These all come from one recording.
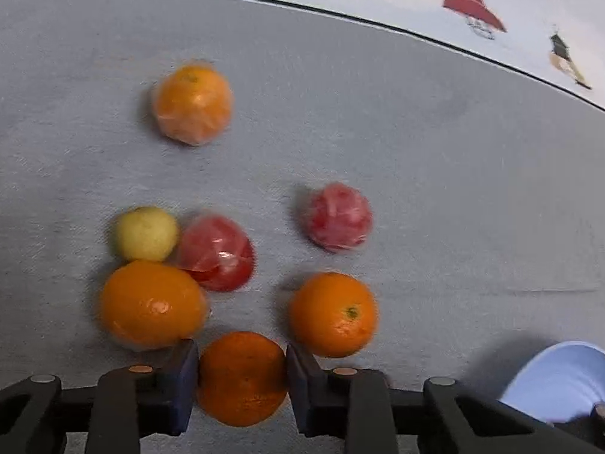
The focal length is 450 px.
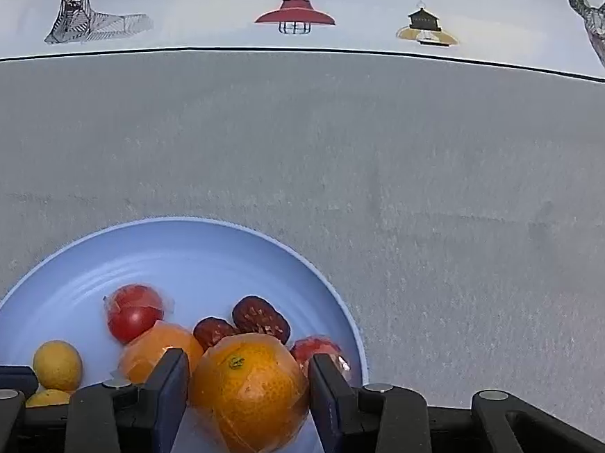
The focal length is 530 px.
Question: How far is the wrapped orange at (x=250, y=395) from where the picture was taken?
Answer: 127 mm or so.

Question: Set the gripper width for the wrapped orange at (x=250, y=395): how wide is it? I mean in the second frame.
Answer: Just about 30 mm.

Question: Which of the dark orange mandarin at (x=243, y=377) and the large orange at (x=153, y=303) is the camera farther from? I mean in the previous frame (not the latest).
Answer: the large orange

